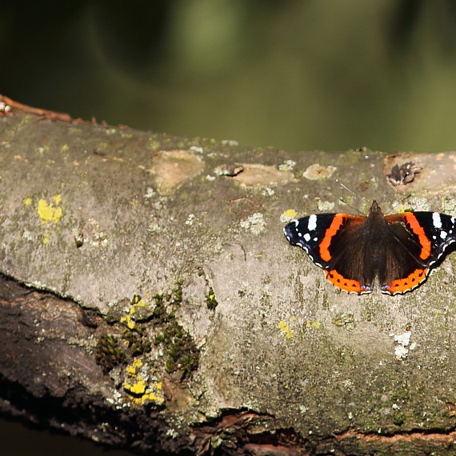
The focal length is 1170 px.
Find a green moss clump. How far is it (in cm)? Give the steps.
Location: (150, 335)
Opposite edges: (97, 340), (190, 334)
Size in pixels = sqrt((190 - 97)**2 + (340 - 334)**2) = 93 px
Real size ~ 3.1 cm
Distance = focal length * real size / size in pixels = 1170 * 3.1 / 93 = 39.0 cm
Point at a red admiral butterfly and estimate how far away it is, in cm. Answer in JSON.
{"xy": [375, 246], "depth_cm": 36.0}
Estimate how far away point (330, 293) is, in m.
0.382
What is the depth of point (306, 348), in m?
0.379
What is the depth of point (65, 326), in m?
0.391
